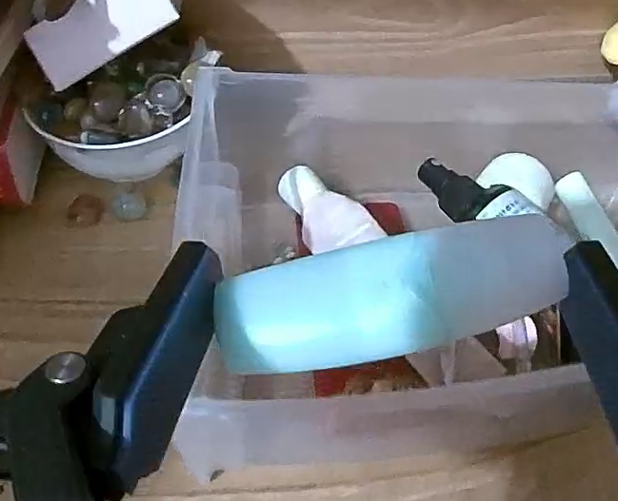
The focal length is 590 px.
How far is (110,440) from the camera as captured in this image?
0.077 meters

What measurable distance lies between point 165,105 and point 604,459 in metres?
0.259

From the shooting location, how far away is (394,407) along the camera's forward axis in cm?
16.5

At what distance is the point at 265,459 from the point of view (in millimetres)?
210

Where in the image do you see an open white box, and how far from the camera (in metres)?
[106,22], 0.243 metres

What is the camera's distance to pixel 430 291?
0.362ft

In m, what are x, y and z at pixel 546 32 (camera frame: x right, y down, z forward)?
(0.166, -0.149, 0.365)

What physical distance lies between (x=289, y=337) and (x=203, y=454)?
4.16 inches

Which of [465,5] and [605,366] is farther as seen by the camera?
[465,5]

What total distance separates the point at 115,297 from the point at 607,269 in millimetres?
225

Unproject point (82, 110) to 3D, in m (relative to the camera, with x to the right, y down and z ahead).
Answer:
(-0.112, -0.062, 0.265)

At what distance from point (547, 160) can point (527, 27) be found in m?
0.115

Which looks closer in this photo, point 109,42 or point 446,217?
point 109,42

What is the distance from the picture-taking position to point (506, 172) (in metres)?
0.282

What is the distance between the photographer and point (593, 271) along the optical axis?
0.330ft

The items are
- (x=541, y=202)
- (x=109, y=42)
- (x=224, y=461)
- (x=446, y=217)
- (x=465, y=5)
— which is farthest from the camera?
(x=465, y=5)

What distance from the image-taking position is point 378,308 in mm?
110

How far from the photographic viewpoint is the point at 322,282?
0.114m
